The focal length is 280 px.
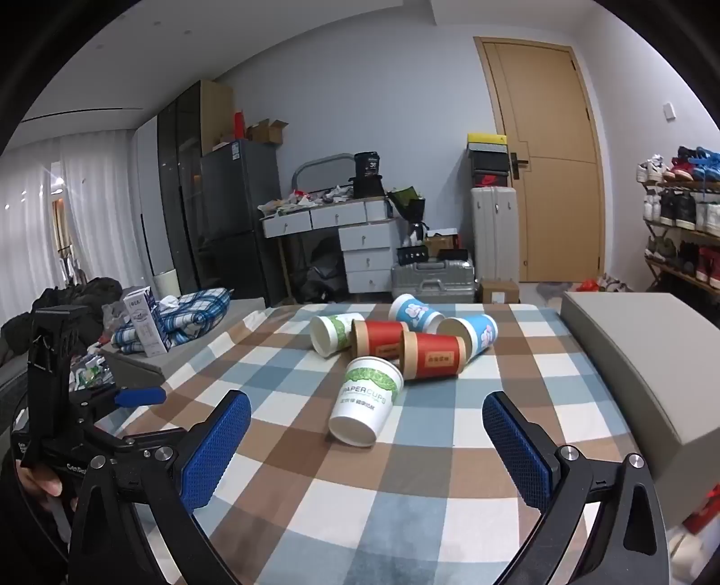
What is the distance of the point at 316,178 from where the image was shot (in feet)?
6.706

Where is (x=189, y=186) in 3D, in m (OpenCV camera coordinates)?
(-1.668, -1.180, 2.007)

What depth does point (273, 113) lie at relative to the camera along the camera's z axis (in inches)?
75.80

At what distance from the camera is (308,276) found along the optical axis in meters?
1.992

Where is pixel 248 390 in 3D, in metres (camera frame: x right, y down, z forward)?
(-0.180, 0.118, 0.381)

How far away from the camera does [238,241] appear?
1931 mm

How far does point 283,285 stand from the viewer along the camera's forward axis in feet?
7.149

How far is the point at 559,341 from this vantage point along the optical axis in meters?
0.388

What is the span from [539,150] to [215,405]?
7.587ft

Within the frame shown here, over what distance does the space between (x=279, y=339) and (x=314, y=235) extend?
1.835 m

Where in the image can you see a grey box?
(644, 378)

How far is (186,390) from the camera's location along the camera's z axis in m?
0.382

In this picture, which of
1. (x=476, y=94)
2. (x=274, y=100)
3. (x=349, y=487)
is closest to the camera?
(x=349, y=487)

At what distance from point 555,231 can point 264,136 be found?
2.446 m

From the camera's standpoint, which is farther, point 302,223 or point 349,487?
point 302,223

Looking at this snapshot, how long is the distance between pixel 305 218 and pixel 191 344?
1.483 metres

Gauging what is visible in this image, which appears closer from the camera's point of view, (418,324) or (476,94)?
(418,324)

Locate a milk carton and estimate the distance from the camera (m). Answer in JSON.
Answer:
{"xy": [146, 329], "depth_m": 0.395}

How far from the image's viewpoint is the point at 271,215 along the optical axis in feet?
6.089

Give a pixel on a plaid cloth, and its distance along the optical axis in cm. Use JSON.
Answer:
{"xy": [194, 315], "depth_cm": 45.0}
